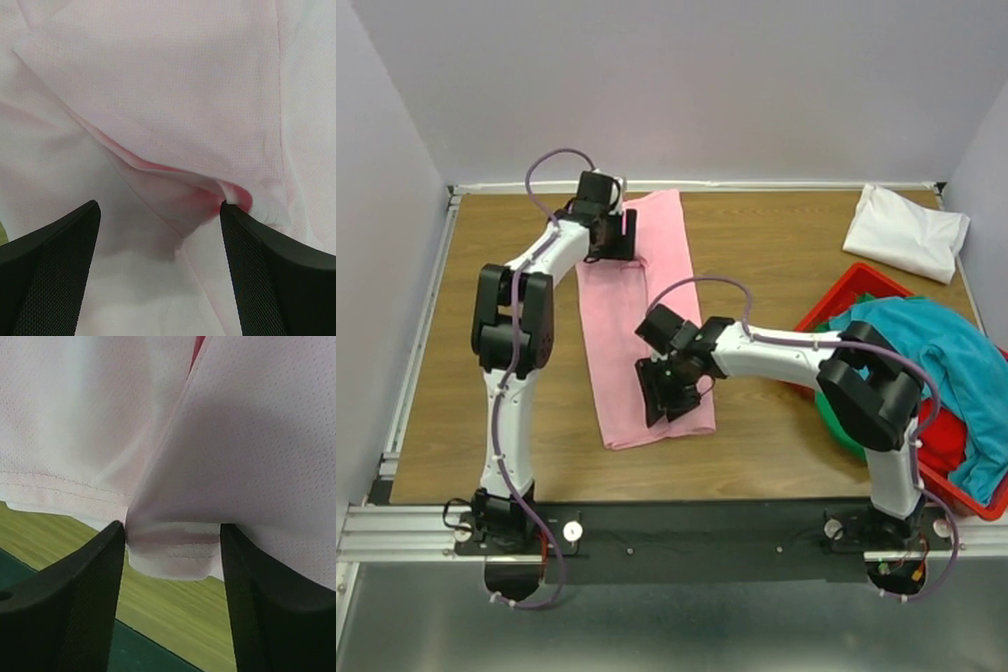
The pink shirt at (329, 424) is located 8 cm from the end effector's fingertips.
